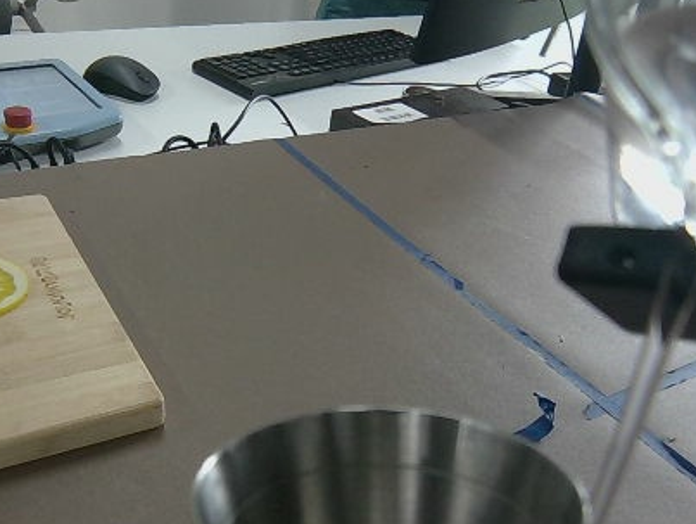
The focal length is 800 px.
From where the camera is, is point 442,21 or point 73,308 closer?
point 73,308

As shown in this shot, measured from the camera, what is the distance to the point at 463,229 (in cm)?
63.6

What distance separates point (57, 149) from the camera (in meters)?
0.826

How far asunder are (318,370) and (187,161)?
28.7 cm

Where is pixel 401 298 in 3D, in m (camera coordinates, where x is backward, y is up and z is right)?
(-0.539, -0.024, 0.036)

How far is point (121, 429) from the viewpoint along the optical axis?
1.270ft

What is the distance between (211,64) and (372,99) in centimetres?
23.8

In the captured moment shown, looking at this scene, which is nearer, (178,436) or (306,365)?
(178,436)

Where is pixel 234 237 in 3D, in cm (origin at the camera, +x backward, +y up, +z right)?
(-57.6, 1.7, -8.2)

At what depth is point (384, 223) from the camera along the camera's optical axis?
626mm

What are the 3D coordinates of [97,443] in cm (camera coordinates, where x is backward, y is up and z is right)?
(-38.4, -8.9, -12.2)

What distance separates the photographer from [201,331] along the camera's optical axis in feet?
1.558

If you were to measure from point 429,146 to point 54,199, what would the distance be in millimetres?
355

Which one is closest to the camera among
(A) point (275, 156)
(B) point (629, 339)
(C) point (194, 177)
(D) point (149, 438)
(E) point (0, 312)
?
(D) point (149, 438)

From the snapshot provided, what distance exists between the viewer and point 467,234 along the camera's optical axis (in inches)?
24.83

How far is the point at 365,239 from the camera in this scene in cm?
60.0

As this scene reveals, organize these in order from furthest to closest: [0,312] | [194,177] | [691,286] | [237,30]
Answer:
[237,30] > [194,177] > [0,312] > [691,286]

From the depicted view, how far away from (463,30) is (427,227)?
0.373 m

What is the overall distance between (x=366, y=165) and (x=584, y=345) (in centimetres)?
27.7

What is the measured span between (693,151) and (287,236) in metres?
0.416

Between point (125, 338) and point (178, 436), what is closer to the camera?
point (178, 436)

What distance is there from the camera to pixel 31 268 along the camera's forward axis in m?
0.474

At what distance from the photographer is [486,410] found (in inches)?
17.71
